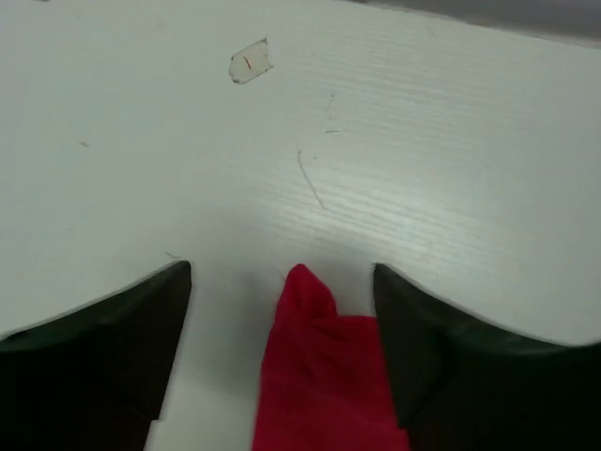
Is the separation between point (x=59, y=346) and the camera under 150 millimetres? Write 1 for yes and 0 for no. 1
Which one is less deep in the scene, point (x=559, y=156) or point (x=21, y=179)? Point (x=559, y=156).
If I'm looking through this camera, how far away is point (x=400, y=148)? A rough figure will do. Approx. 220 millimetres.
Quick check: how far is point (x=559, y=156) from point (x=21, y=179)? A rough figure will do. Approx. 343 millimetres.
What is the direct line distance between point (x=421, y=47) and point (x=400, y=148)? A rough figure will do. Approx. 64 millimetres.
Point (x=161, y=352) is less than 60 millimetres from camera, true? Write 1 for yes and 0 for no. 0
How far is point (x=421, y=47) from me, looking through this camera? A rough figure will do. Approx. 222 millimetres.
